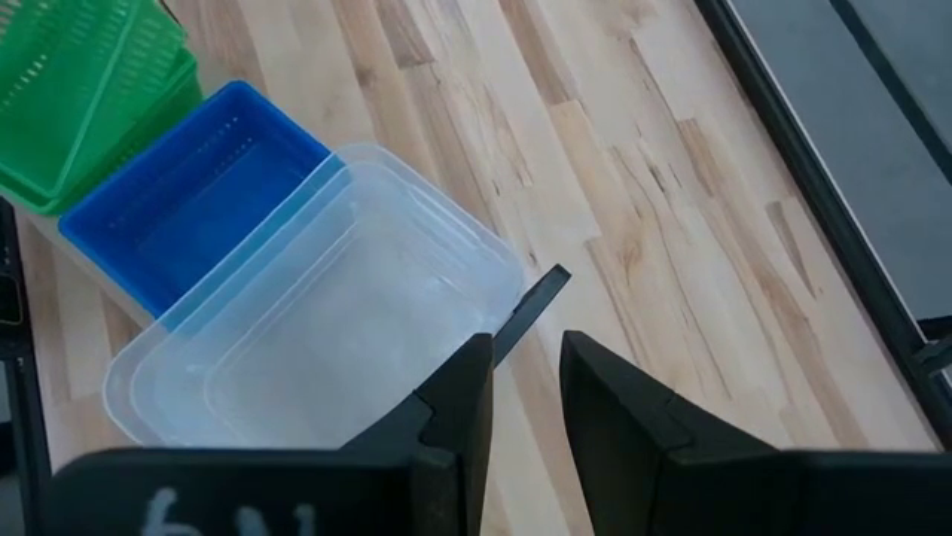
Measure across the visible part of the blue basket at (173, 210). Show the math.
True size ≈ 15.5 cm
Opposite edges: (106, 273), (278, 109)
Size in the image = √((278 − 106)² + (273 − 109)²) = 238 px
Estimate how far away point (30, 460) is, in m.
0.37
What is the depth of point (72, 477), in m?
0.03
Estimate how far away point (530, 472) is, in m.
0.40
